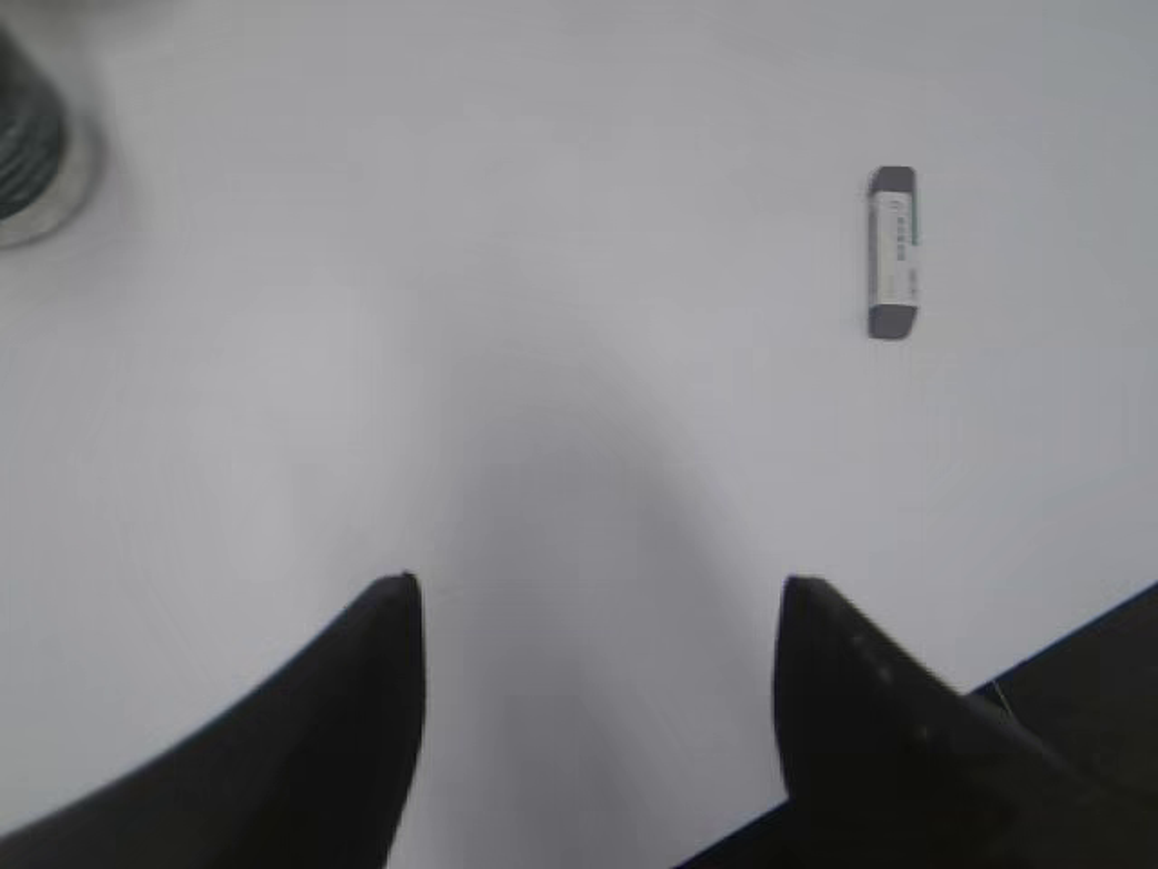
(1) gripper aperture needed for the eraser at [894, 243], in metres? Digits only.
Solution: 0.017
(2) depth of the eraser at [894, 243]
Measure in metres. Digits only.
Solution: 0.333
